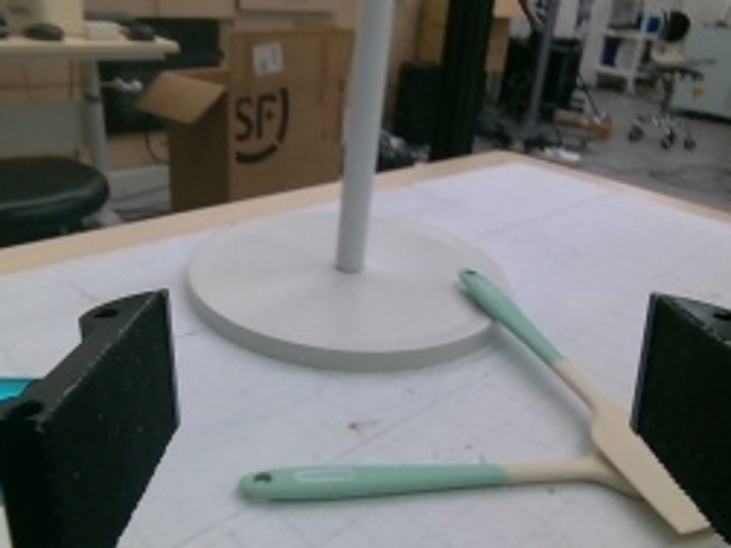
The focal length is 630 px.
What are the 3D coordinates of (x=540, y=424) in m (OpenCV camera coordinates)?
(0.083, 0.072, 0.303)

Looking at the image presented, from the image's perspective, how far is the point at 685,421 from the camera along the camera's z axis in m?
0.092

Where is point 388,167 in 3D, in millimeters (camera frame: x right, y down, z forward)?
(89, -419, 2528)

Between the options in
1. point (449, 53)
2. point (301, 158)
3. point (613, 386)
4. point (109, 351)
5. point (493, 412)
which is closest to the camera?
point (109, 351)

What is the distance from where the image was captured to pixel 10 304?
36.3 centimetres

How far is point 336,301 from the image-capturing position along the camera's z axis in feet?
1.230

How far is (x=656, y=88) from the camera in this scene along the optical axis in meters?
4.454

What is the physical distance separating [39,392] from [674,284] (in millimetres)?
477

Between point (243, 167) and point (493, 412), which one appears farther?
point (243, 167)

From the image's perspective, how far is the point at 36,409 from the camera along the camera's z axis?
0.214 feet

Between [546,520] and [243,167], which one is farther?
[243,167]

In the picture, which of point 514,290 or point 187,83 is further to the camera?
point 187,83

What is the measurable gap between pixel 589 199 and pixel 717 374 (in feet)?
1.925

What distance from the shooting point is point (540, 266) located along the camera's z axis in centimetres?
47.7

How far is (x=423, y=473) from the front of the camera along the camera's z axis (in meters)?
0.257

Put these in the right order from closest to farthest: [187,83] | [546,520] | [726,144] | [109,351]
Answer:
1. [109,351]
2. [546,520]
3. [187,83]
4. [726,144]

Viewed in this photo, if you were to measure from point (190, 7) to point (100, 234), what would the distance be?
8.043 ft

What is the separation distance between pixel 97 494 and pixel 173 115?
1.773m

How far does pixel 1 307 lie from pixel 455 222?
1.155 feet

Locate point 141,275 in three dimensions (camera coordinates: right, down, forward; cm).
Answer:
(-14.7, 0.1, 40.9)

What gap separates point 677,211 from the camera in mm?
631

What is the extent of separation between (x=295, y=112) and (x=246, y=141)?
0.701ft

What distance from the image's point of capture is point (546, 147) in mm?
3462
